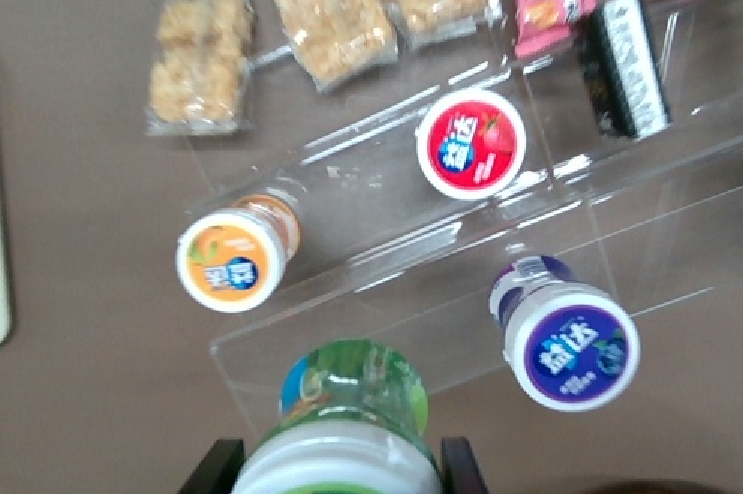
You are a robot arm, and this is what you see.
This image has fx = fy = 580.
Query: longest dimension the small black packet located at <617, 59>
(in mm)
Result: 72mm
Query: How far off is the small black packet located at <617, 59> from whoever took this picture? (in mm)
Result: 304mm
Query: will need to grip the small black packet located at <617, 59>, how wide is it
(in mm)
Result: 42mm
